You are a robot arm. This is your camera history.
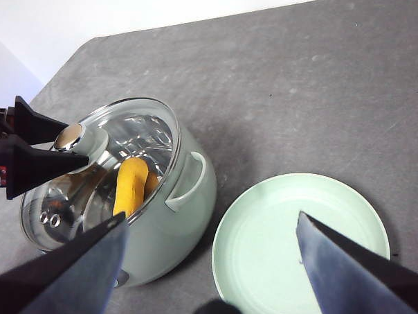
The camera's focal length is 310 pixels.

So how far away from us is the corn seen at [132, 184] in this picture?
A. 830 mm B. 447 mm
B
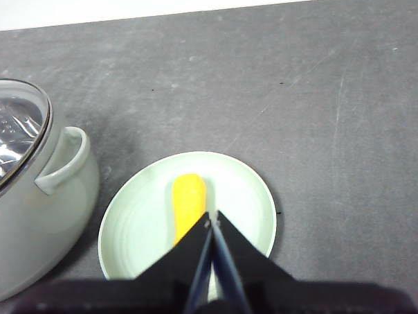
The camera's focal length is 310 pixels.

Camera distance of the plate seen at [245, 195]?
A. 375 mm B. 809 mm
A
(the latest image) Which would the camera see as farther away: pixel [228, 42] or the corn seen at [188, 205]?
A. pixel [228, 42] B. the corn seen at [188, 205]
A
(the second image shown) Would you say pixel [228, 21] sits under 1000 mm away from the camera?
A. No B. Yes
B
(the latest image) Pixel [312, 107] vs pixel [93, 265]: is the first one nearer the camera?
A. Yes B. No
B
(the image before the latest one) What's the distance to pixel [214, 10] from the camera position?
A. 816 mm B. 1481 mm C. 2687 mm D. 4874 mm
A
